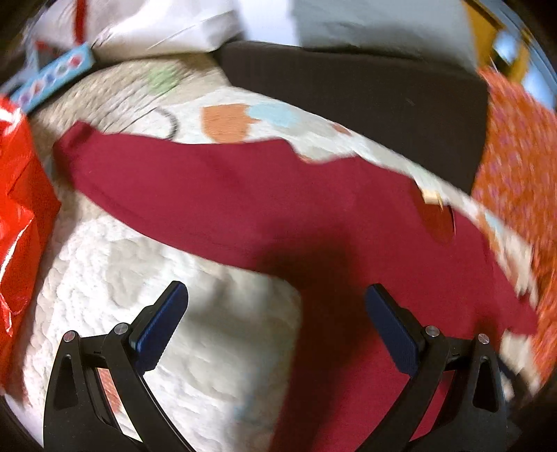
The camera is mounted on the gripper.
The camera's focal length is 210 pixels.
please estimate depth for the surface at (411, 269)
No need to be exact. Spell it out.
twenty centimetres

depth of the surface at (136, 290)
No need to be exact. Spell it out.
fifteen centimetres

Depth estimate for the surface at (274, 341), please. No need to be exact. Spell it out.
sixteen centimetres

Camera-to-surface at (205, 165) range? No need to be exact. Spell it out.
twenty-one centimetres

The surface at (207, 202) closer than the surface at (258, 349)?
no

camera to the surface at (265, 223) distance pls
No need to be exact. Spell it out.
nineteen centimetres

